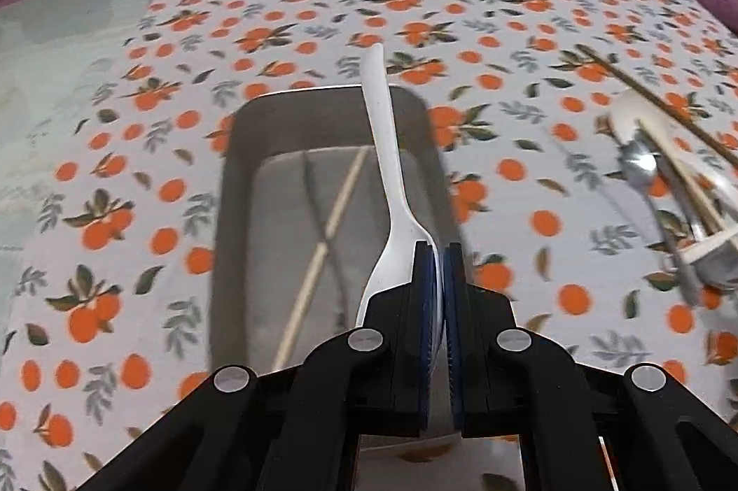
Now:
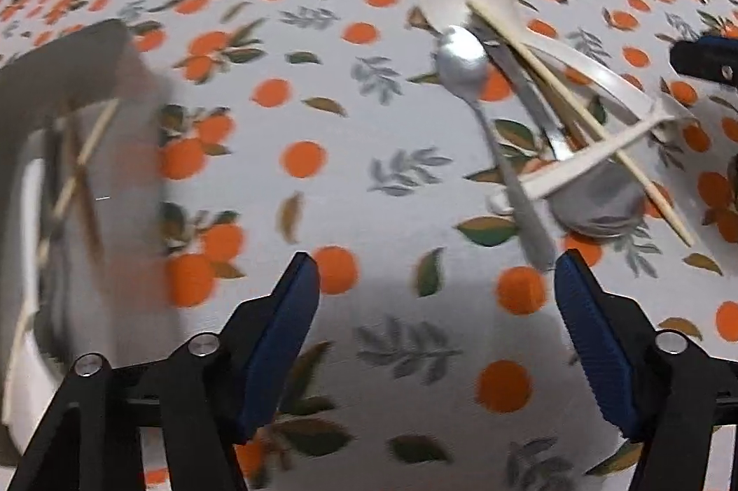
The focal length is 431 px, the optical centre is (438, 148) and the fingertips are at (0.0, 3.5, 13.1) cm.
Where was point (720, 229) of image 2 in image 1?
out of view
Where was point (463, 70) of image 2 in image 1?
[646, 177]
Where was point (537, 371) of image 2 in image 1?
[689, 366]
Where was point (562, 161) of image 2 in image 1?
[700, 241]
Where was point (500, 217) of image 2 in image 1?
[668, 273]
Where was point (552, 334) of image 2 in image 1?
[697, 346]
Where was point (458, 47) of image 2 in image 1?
[642, 162]
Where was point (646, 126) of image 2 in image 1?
out of view
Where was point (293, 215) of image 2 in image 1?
[545, 262]
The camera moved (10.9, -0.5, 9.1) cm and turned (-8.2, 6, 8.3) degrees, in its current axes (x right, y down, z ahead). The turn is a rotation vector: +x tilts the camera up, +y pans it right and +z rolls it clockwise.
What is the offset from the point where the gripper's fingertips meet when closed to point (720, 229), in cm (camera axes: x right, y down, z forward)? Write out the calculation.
Match in image 1: out of view, so can't triangulate
Depth: about 18.9 cm
Right of the camera: about 14.9 cm
Down from the camera: about 4.2 cm
Offset = (right, down, depth) - fingertips = (14.9, 4.2, 18.9) - (0.0, 3.5, 13.1) = (14.9, 0.7, 5.8) cm
Between the fingers? no
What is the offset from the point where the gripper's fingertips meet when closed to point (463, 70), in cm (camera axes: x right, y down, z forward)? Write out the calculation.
Match in image 1: (646, 177)
Lens distortion: too large to triangulate
Depth: about 22.4 cm
Right of the camera = (x - centre x) * depth / focal length = (463 - 438) * 22.4 / 431 = 1.3 cm
Down from the camera = (y - centre y) * depth / focal length = (70 - 148) * 22.4 / 431 = -4.1 cm
Offset = (right, down, depth) - fingertips = (1.3, -4.1, 22.4) - (0.0, 3.5, 13.1) = (1.3, -7.6, 9.3) cm
Between the fingers? no
